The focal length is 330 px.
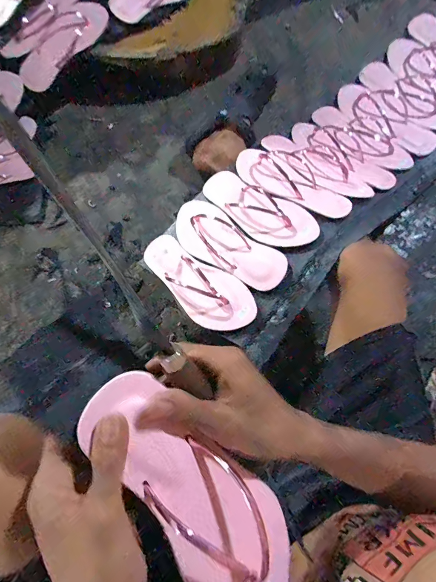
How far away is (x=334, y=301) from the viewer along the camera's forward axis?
0.51 meters

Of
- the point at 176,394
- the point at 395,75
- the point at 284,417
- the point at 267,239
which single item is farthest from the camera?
the point at 395,75

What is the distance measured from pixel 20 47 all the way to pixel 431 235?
3.199ft

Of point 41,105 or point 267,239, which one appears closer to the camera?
point 267,239

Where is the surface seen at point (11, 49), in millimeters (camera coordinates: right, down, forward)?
(-448, -524, 713)

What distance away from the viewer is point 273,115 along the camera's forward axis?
724 millimetres

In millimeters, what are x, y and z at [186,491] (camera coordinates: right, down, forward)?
(-25, 158, 258)

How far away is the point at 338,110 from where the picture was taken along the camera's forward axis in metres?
0.77

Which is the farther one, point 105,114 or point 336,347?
point 105,114

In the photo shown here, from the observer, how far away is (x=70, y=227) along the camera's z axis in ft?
2.41

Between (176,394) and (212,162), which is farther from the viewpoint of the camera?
(212,162)

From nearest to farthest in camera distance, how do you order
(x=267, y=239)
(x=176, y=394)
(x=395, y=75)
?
(x=176, y=394) < (x=267, y=239) < (x=395, y=75)

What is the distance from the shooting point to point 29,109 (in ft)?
2.46

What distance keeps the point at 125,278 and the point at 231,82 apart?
46.7cm

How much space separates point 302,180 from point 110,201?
419 mm

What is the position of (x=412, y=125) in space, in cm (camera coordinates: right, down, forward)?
(43.1, -36.6, 72.6)

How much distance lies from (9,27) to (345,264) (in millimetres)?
851

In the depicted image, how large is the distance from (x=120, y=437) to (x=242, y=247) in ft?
1.28

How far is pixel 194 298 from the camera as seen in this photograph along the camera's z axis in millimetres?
558

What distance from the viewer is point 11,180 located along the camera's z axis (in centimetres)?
75.8

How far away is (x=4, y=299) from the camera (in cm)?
70.5

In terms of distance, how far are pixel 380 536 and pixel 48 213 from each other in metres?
0.80

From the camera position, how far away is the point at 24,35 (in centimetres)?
70.9
